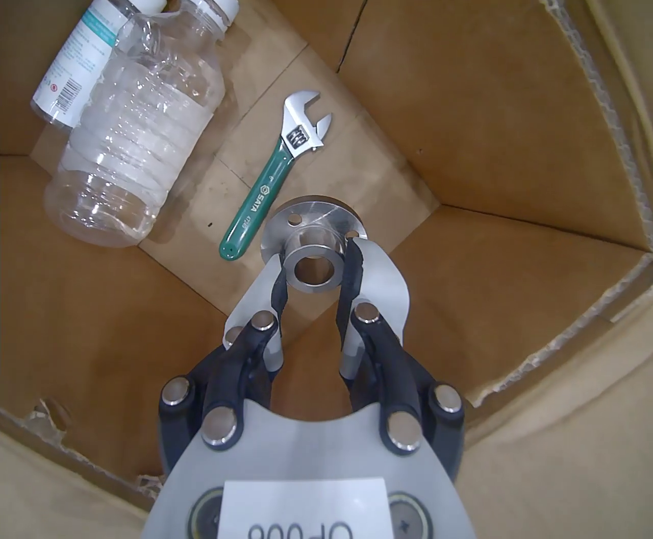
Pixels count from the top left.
Compute the depth of the smaller white-labelled bottle at 81,56 in camera coordinates.
Answer:
13.1 centimetres
I'd like the distance from the camera to the green-handled wrench at 270,178.
Answer:
19.3 centimetres
Judging from the image, how far is the spot at 408,400 from the green-handled wrench at 270,178?
Answer:
17.6 centimetres
How far does the camera sit from the spot at 235,251?
Answer:
20.9 centimetres
